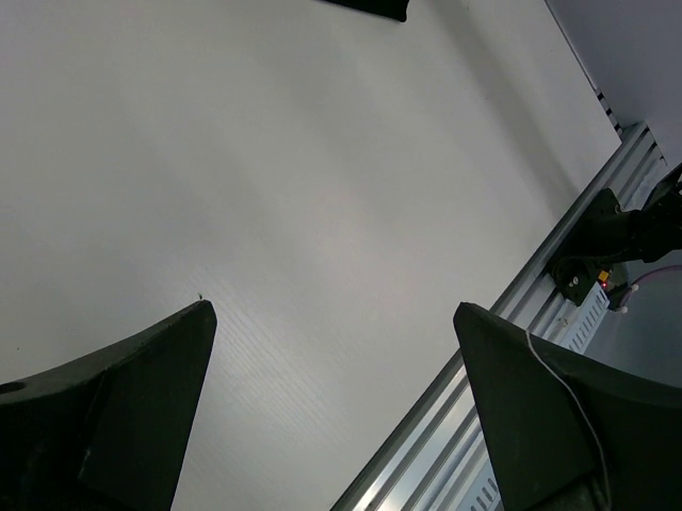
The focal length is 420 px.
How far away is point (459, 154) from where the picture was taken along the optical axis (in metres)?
0.475

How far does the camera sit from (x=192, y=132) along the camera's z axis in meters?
0.330

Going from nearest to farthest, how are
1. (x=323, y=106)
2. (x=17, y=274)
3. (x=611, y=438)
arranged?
(x=611, y=438) < (x=17, y=274) < (x=323, y=106)

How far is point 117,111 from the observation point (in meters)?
0.305

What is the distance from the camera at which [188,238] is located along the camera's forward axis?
31.4 cm

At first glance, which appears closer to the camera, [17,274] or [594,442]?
[594,442]

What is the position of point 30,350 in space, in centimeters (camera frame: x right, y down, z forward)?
(-19.6, 5.7, 25.7)

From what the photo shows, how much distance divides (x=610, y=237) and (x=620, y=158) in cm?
22.3

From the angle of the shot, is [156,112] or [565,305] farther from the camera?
[565,305]

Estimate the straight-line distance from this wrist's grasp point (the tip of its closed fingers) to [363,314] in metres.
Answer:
0.232

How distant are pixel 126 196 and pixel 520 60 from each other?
0.533m

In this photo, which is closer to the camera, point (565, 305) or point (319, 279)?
point (319, 279)

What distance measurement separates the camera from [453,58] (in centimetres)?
49.8

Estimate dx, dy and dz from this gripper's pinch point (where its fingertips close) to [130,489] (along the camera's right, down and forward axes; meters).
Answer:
(-0.045, 0.031, -0.059)

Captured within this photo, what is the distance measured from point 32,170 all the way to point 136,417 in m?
0.259

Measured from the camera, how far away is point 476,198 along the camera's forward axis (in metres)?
0.476

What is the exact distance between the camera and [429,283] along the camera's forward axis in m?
0.421

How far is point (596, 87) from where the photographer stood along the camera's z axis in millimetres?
696

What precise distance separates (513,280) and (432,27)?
31.5 cm

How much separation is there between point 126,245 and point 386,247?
224mm

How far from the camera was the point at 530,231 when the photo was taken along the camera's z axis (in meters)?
0.512

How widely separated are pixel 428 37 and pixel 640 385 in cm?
49.8

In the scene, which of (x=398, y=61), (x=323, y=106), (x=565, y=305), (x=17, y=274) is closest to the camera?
(x=17, y=274)

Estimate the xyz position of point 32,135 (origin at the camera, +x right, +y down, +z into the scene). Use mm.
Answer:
(-209, -83, 277)

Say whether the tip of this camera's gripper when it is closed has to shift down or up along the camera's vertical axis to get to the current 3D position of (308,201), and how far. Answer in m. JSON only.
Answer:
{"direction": "up", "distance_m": 0.070}

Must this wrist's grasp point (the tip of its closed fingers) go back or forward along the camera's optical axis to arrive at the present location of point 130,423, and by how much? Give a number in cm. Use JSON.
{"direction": "back", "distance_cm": 5.9}

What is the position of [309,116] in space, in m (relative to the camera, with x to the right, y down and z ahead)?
(-0.031, -0.133, 0.385)
